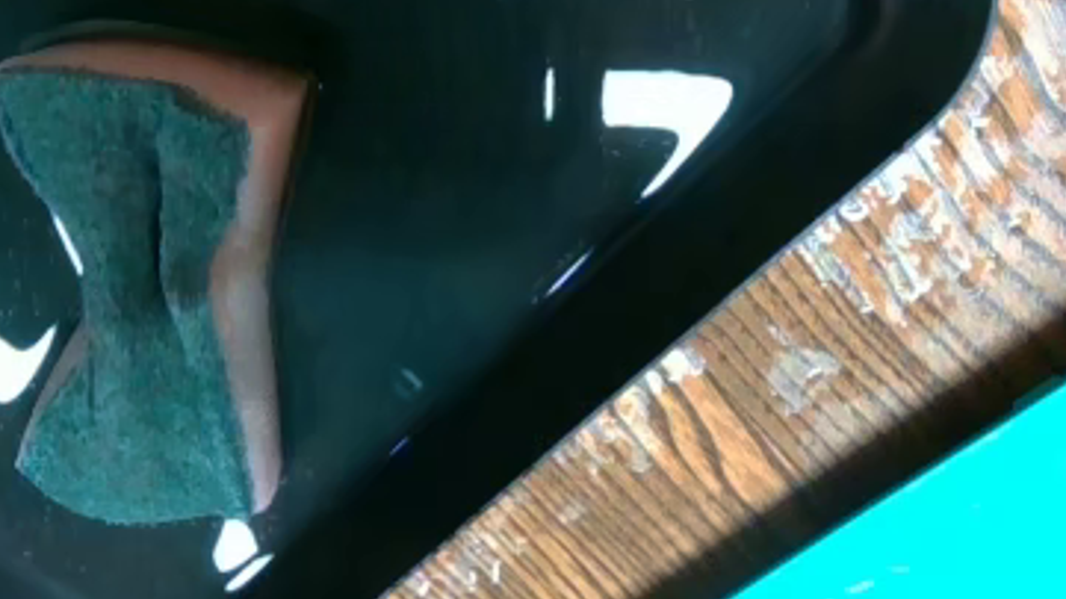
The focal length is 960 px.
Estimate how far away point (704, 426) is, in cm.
23.6
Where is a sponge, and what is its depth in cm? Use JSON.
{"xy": [149, 128], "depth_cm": 16.1}
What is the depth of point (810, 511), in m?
0.250
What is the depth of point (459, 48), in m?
0.189
